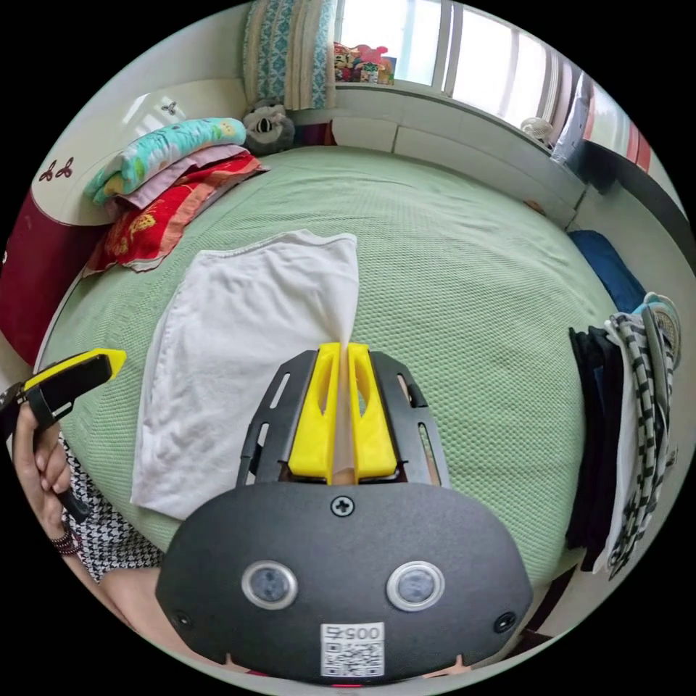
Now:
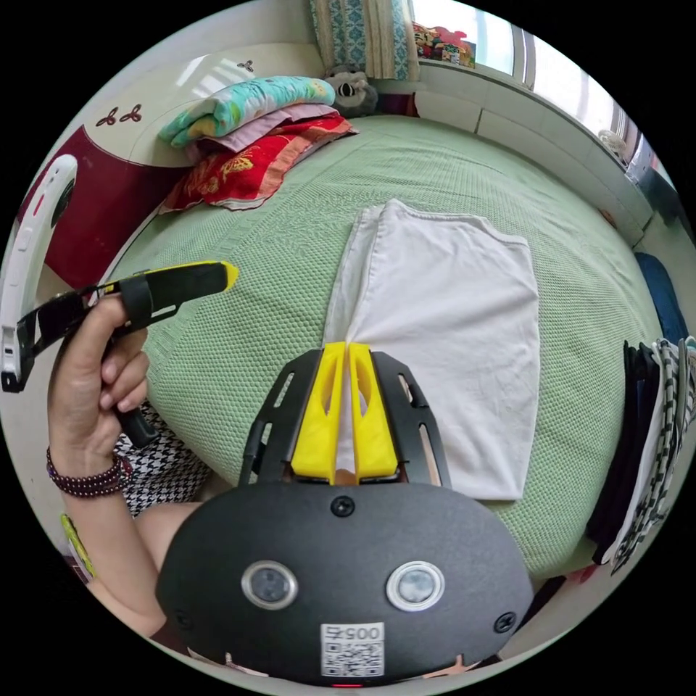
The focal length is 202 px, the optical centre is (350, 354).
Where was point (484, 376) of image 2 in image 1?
hidden
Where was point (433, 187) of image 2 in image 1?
[323, 216]
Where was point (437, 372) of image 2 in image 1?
hidden
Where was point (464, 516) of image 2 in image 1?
on the gripper
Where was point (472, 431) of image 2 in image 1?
hidden
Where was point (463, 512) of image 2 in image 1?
on the gripper
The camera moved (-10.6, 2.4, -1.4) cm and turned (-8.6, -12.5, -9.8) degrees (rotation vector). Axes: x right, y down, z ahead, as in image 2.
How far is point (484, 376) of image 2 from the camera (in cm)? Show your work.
Same point in image 1: hidden, so can't triangulate
Depth ≈ 20.7 cm
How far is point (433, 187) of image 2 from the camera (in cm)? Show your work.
Same point in image 1: (323, 216)
Lens distortion: too large to triangulate
Depth ≈ 32.3 cm
